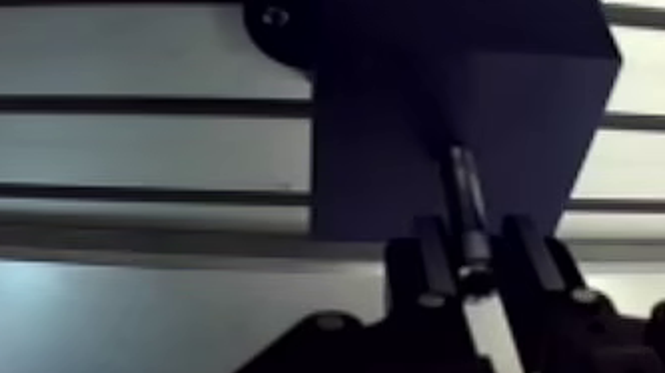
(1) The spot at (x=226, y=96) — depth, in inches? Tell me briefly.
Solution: Estimated at 10.9 inches.
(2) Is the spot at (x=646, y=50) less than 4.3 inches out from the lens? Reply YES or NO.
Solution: NO
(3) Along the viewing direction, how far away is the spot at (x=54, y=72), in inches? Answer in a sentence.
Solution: It's 10.5 inches away.
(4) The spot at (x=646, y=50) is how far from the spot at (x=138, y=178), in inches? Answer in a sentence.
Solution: I'd say 8.1 inches.
